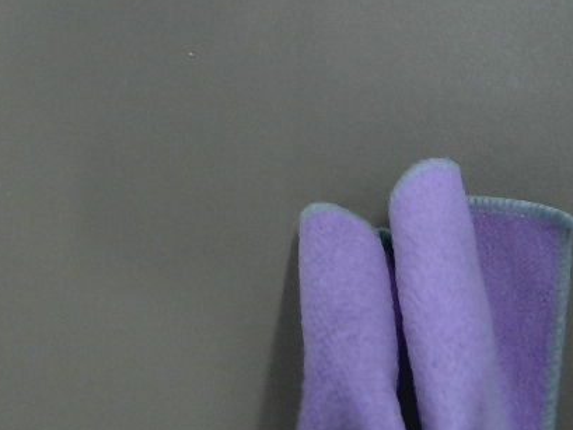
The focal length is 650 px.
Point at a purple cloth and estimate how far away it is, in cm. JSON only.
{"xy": [350, 412], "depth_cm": 18.5}
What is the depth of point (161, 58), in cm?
26.3
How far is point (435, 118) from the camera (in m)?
0.254
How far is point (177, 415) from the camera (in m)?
0.240
